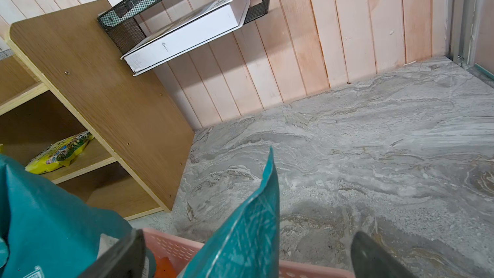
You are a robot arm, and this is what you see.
How far does the arm still need to advance before the fingertips are even with the teal fertilizer bag at pixel (x=46, y=237)? [millimeters] Answer: I'd say 60 mm.
sideways offset the teal fertilizer bag at pixel (x=46, y=237) vs gripper
[millimeters] Answer: Maybe 170 mm to the left.
